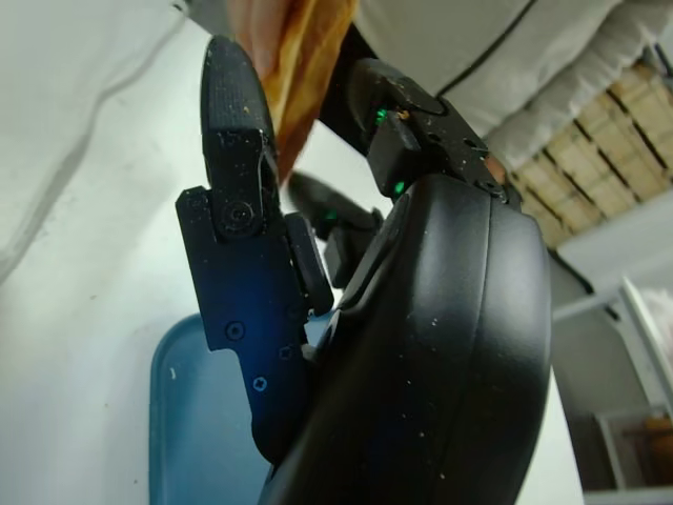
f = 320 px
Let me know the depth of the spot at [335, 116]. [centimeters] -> 49.5cm
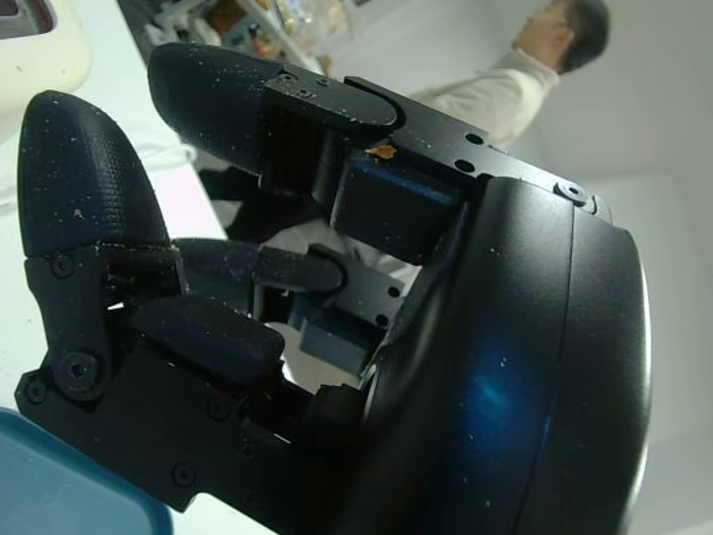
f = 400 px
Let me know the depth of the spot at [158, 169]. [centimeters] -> 46.5cm
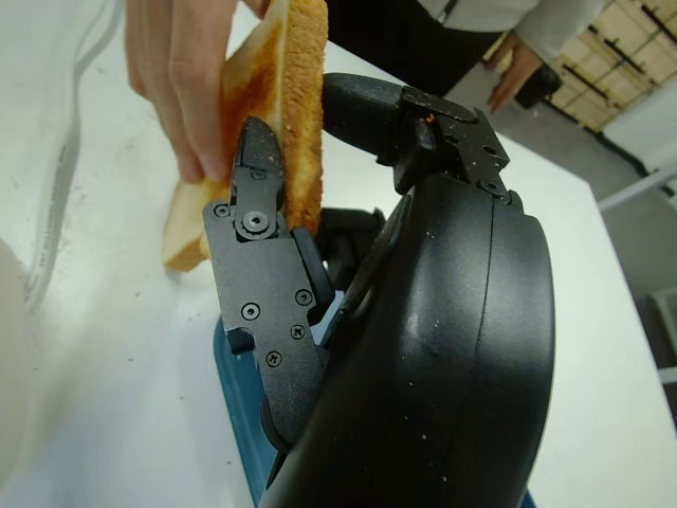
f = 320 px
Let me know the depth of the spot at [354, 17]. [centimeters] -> 45.0cm
